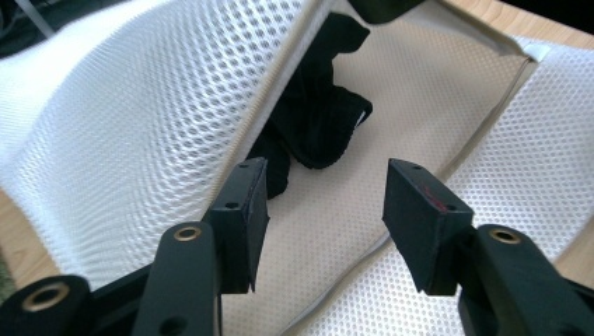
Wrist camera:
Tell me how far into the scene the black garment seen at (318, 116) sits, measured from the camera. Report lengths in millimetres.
235 mm
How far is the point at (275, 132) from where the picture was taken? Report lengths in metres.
0.242 m
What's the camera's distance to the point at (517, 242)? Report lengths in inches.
2.6 in
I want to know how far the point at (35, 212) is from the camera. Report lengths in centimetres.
22.3 cm
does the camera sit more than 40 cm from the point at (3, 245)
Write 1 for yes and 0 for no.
0
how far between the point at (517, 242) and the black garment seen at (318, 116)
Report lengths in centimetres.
18.1 cm
